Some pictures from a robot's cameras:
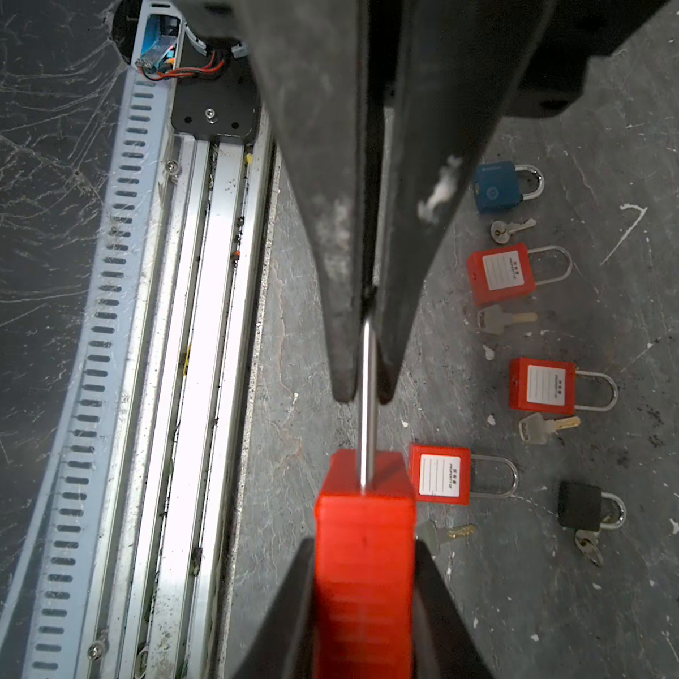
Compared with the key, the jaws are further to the left in the image.
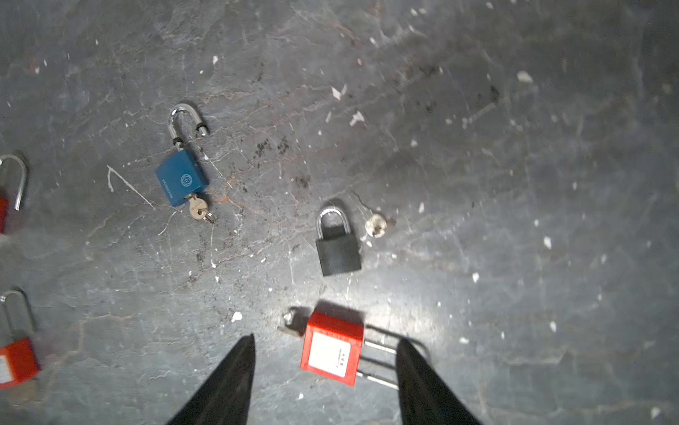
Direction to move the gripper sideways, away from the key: right.
